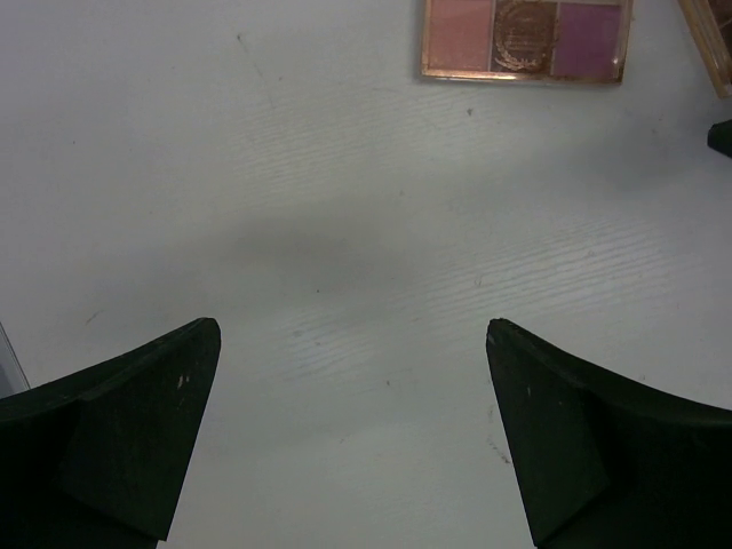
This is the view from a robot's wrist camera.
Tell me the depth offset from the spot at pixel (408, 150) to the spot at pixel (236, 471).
Close to 0.038m.
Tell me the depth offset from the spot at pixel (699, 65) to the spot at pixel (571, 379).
Close to -0.141m.
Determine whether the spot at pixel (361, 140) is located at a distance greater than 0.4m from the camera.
no
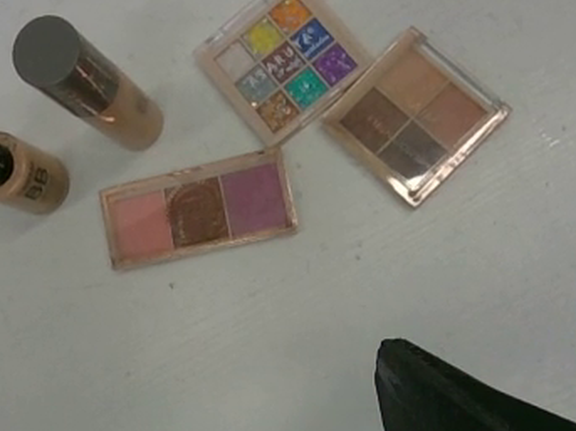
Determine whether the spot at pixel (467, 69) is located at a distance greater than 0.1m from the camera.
yes
